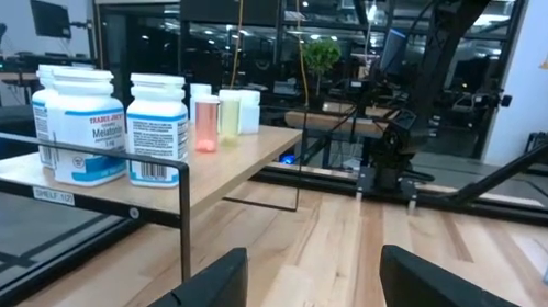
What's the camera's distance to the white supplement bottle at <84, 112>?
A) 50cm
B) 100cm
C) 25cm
C
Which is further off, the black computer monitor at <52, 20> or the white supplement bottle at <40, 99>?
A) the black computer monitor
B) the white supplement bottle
A
